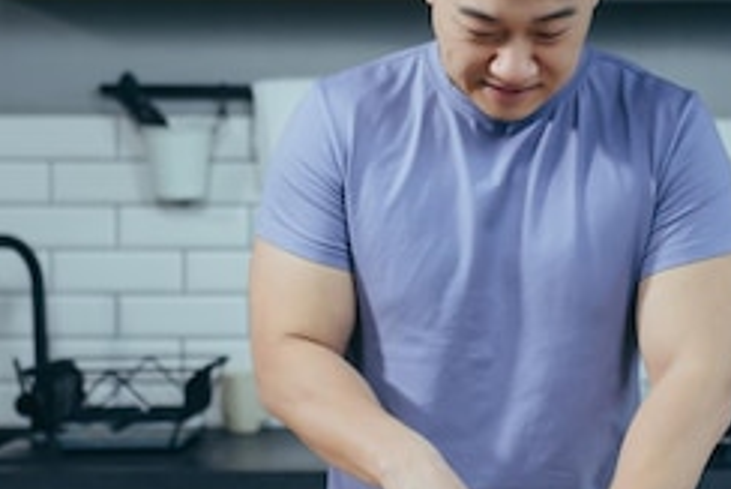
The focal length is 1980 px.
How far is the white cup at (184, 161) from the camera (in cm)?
391.7
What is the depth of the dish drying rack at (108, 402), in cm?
367.0
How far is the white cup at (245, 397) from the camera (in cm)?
383.6
